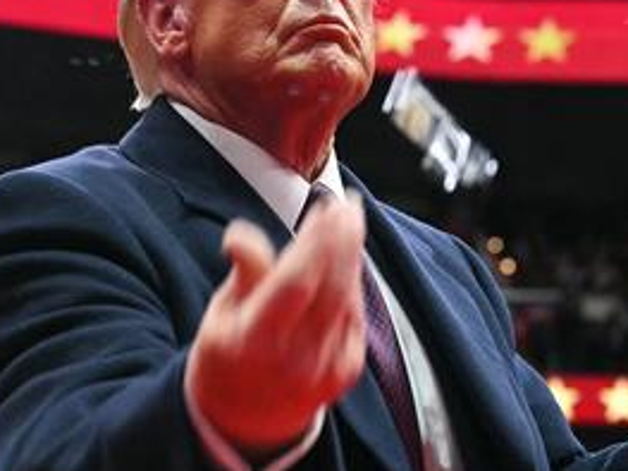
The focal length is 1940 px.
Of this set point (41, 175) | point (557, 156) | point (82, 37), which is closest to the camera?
point (41, 175)

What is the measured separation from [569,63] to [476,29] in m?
0.93

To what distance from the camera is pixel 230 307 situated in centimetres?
119

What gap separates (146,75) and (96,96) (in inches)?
718

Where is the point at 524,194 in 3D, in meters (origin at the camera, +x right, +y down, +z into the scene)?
(2.26, -0.44, 20.81)

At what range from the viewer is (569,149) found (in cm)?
2081

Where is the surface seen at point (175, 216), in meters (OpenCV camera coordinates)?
(-0.11, -0.02, 1.58)

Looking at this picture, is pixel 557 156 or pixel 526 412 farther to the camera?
pixel 557 156

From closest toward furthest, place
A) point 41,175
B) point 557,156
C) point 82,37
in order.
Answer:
1. point 41,175
2. point 82,37
3. point 557,156

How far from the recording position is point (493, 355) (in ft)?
5.73

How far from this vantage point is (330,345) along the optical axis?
46.4 inches

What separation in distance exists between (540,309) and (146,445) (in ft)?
53.7

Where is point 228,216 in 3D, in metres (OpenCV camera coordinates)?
(-0.07, -0.02, 1.60)

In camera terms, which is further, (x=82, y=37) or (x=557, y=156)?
(x=557, y=156)

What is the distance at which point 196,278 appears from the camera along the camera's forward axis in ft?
5.00

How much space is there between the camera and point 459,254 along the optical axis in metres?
1.94

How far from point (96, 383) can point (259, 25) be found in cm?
45

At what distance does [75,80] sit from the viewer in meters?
19.7

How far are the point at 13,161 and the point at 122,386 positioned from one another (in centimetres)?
1892

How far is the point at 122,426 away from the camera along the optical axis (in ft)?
4.03

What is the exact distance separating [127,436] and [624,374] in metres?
16.0

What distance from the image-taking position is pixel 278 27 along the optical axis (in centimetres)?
164
